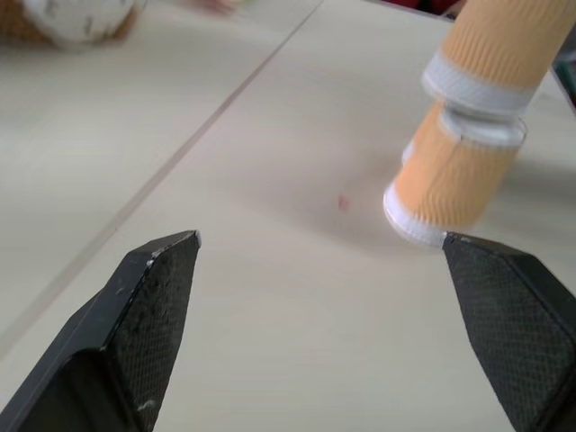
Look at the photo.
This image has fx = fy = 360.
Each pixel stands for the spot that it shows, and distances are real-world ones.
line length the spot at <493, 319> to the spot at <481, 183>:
18.0cm
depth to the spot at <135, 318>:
6.3cm
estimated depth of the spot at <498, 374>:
7.4cm
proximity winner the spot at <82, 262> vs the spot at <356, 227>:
the spot at <82, 262>
